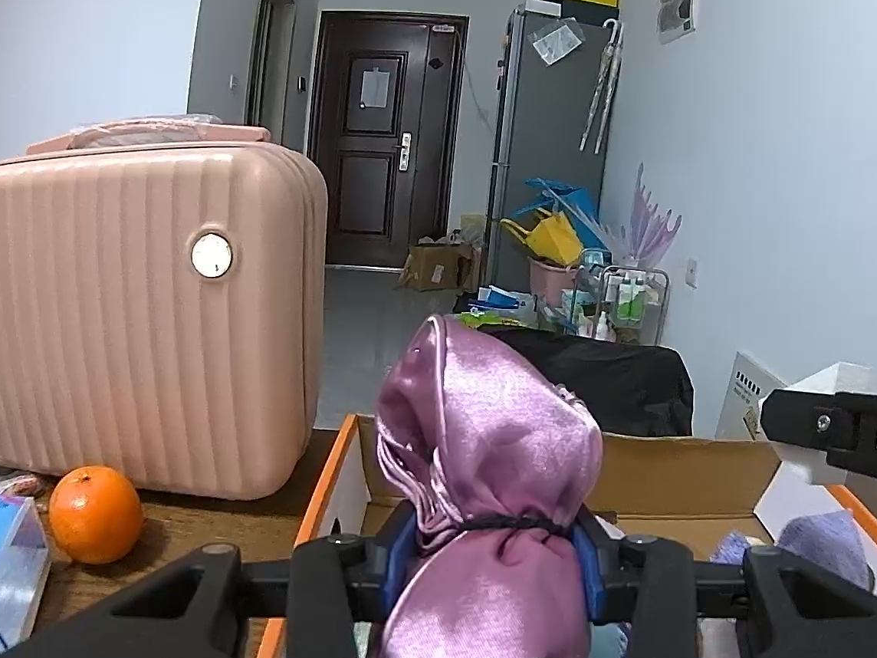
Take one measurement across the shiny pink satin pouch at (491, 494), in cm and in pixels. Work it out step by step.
True span ≈ 4.3 cm
Edges: (403, 494), (588, 494)
Span in the image = 588 - 403 = 185 px
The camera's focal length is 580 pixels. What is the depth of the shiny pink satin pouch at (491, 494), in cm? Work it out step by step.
Depth = focal length * true span / span in the image = 580 * 4.3 / 185 = 13.5 cm
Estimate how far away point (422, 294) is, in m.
3.982
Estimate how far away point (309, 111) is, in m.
4.029
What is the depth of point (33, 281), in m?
0.274
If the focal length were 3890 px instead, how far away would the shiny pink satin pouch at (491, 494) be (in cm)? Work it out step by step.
Depth = focal length * true span / span in the image = 3890 * 4.3 / 185 = 90.4 cm
